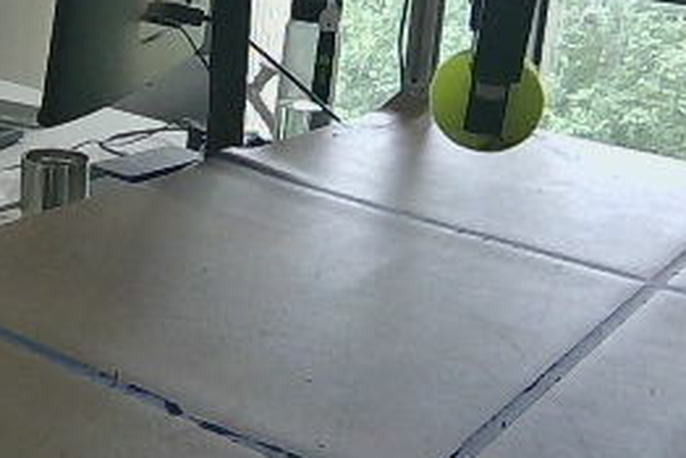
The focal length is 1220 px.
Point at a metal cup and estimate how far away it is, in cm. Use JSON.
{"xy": [53, 174], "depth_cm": 100.1}
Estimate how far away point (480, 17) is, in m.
0.669
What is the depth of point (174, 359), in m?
0.698
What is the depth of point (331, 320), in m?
0.776
